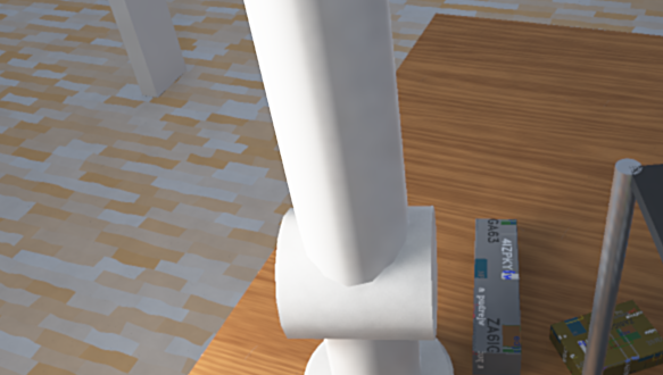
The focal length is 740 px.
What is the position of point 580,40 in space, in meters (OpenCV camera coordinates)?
(0.388, -0.229, 1.154)

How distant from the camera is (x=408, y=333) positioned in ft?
1.85

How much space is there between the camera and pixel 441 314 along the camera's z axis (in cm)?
77.7

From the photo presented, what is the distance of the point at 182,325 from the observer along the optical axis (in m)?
1.64

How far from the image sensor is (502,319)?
714 mm

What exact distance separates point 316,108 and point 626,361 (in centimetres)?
42.3

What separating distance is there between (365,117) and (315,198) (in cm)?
7.3

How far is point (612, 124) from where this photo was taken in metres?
0.98

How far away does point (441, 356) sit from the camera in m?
0.69

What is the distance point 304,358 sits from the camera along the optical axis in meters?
0.76

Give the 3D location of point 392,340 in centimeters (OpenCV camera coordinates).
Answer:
(5.0, 12.5, 60.0)

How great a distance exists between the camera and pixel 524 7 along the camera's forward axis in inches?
99.61

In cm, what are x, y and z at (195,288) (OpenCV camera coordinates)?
(-31.5, 23.3, 172.5)

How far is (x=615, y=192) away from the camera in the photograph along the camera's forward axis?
499 mm
